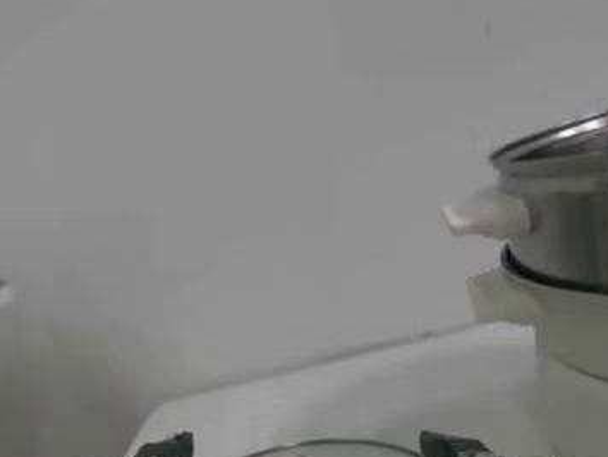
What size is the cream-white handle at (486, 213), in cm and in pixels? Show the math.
True size ≈ 5.6 cm
Endpoints: (442, 213), (528, 213)
Size in pixels = 528 - 442 = 86 px
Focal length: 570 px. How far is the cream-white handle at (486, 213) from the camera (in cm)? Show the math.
Depth = focal length · true size / size in pixels = 570 · 5.6 / 86 = 37.1 cm
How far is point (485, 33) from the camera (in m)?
0.608
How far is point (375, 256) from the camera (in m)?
0.687
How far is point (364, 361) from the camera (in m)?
0.680
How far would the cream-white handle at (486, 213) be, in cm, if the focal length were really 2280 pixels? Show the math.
Depth = focal length · true size / size in pixels = 2280 · 5.6 / 86 = 148.5 cm
